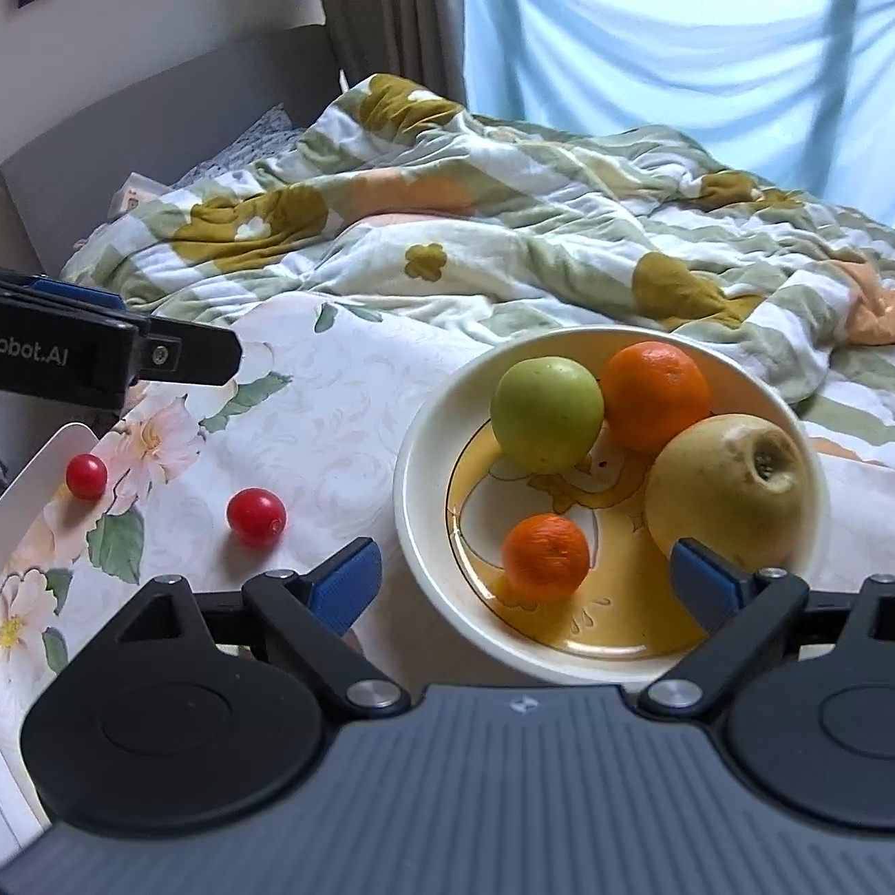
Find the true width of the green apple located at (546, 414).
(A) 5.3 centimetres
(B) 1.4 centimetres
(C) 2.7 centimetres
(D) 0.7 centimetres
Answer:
A
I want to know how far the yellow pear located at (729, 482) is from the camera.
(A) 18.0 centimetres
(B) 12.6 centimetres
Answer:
A
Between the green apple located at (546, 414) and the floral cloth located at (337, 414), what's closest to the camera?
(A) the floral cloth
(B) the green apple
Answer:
B
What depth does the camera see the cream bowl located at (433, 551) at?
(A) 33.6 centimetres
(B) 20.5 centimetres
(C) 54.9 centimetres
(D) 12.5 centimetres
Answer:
B
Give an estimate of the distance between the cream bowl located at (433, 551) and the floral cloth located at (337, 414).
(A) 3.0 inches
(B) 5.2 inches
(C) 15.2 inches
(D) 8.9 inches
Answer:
B
